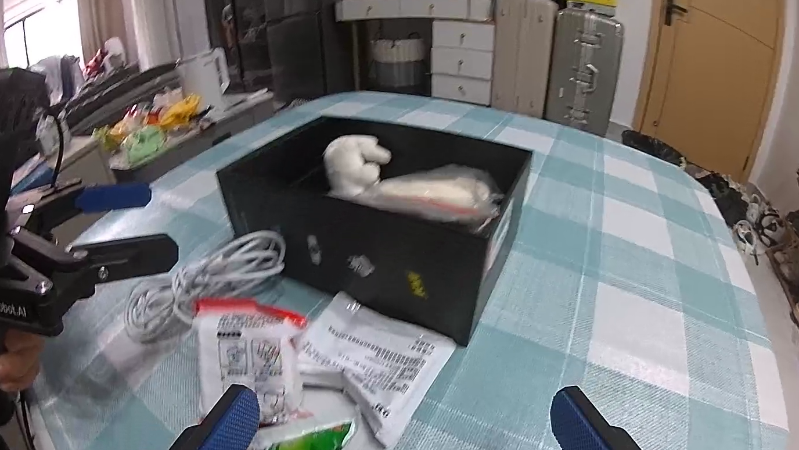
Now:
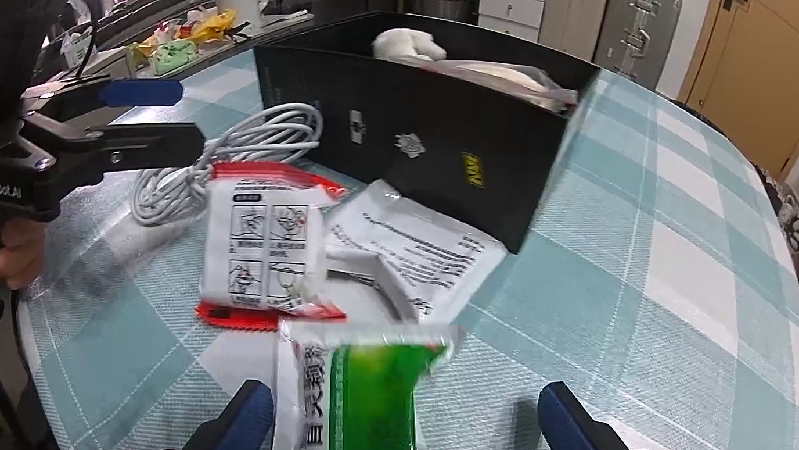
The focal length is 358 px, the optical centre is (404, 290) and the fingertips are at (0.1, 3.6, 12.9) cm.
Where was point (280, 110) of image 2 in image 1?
[247, 240]
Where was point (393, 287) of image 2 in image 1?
[358, 396]
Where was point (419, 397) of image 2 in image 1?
out of view
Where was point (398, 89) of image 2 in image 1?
[344, 220]
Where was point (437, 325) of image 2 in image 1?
[396, 425]
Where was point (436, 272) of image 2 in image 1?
[393, 378]
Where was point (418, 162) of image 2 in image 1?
[370, 278]
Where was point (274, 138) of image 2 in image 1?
[244, 268]
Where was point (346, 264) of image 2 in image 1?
[318, 378]
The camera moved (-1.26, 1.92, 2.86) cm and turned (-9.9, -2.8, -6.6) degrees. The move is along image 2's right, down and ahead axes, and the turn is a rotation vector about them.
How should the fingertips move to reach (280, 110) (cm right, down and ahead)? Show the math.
Same point in image 1: (247, 240)
Lens distortion: too large to triangulate
Depth ≈ 15.4 cm
Right of the camera ≈ -6.2 cm
Down from the camera ≈ -8.9 cm
Offset = (right, down, depth) − fingertips = (-6.2, -8.9, 15.4) − (0.1, 3.6, 12.9) = (-6.3, -12.5, 2.5) cm
Between the fingers? no
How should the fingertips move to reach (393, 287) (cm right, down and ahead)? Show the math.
Same point in image 1: (358, 396)
Lens distortion: too large to triangulate
Depth ≈ 13.4 cm
Right of the camera = (x − centre x) × depth ÷ focal length = (393 − 404) × 13.4 ÷ 358 = -0.4 cm
Down from the camera = (y − centre y) × depth ÷ focal length = (287 − 290) × 13.4 ÷ 358 = -0.1 cm
Offset = (right, down, depth) − fingertips = (-0.4, -0.1, 13.4) − (0.1, 3.6, 12.9) = (-0.5, -3.7, 0.5) cm
Between the fingers? no
